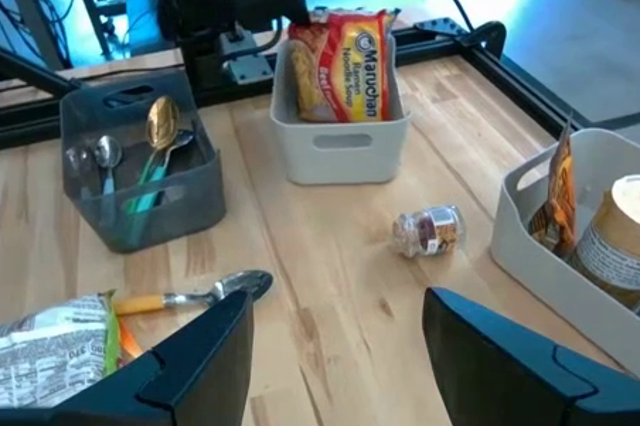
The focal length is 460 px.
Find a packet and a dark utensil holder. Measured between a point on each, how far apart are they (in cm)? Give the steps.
Packet: at (340, 47), depth: about 44.7 cm
Dark utensil holder: at (104, 109), depth: about 53.2 cm
Difference in the image plane: about 27.0 cm
Depth difference = 53.2 - 44.7 = 8.5 cm
Distance = sqrt(difference in the image plane^2 + depth difference^2) = sqrt(27.0^2 + 8.5^2) = 28.3 cm
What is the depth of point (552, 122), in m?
0.532
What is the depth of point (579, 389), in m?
0.063
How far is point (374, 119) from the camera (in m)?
0.502
